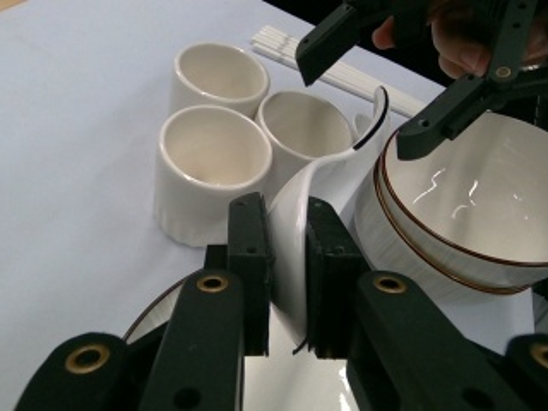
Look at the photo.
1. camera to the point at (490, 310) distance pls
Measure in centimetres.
I'd estimate 28.0 centimetres.
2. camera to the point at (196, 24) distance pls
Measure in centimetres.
I'd estimate 38.2 centimetres.
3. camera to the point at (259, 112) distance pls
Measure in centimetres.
I'd estimate 22.3 centimetres.
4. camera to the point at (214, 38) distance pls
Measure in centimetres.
I'd estimate 37.7 centimetres.
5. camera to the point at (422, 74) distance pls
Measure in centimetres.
I'd estimate 48.7 centimetres.
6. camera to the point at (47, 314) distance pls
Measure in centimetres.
I'd estimate 18.5 centimetres.
